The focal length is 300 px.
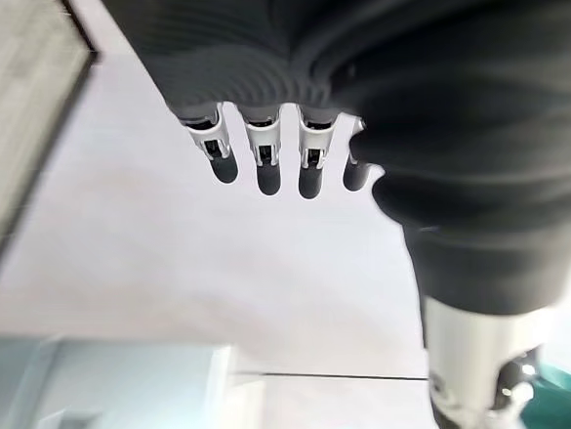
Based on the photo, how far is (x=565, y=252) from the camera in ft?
0.199

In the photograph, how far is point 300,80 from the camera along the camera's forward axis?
6.7cm

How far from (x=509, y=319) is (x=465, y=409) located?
0.309 ft

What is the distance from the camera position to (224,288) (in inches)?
28.04

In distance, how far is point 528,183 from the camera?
0.172ft

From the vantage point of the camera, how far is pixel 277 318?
70.4 cm

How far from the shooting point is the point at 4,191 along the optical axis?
73.5 centimetres

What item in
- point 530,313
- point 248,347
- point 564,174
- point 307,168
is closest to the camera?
point 564,174

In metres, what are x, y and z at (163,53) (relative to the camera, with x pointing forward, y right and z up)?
(0.070, -0.026, 0.035)

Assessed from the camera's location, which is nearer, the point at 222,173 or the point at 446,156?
the point at 446,156

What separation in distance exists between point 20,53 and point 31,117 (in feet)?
0.514

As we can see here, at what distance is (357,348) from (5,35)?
1122 mm

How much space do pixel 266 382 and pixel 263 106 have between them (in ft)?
2.263

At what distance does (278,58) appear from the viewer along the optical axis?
63 mm

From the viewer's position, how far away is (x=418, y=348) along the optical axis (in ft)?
2.363

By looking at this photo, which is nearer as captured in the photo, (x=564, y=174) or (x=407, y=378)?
(x=564, y=174)

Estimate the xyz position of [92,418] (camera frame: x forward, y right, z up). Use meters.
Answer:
(0.220, -0.142, -0.150)

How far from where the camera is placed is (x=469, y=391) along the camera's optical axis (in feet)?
0.312

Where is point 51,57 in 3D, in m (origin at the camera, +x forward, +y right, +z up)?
(0.899, -0.647, 0.433)

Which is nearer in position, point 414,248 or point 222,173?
point 414,248

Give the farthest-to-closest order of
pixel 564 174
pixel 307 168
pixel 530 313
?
pixel 307 168, pixel 530 313, pixel 564 174

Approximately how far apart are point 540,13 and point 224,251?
74.2cm

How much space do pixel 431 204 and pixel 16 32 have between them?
110.2 cm
